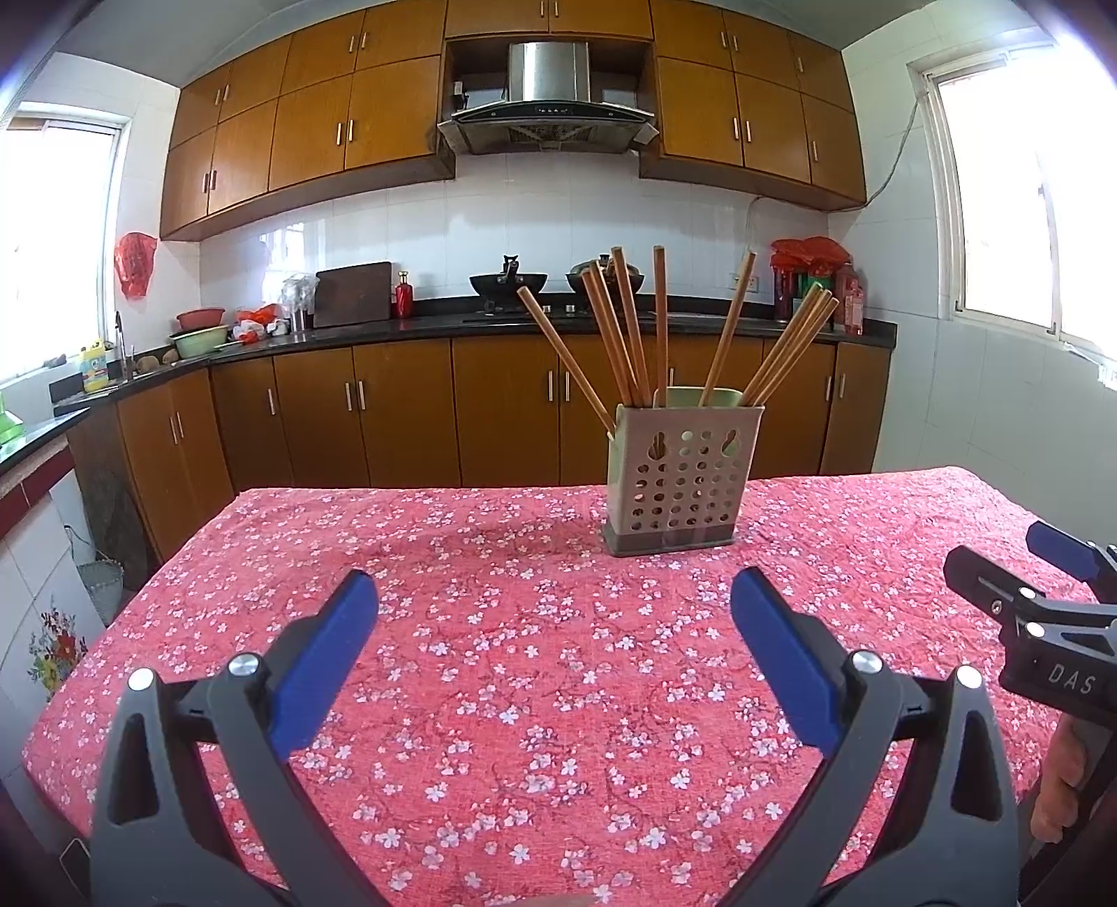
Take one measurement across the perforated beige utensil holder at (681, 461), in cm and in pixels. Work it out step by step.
True size: about 15.4 cm
Edge pixels: (676, 550), (689, 388)
Size in the image = sqrt((689 - 676)^2 + (550 - 388)^2) = 163 px
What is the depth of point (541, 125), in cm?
135.3
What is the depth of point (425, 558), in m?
0.372
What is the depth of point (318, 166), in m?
1.304
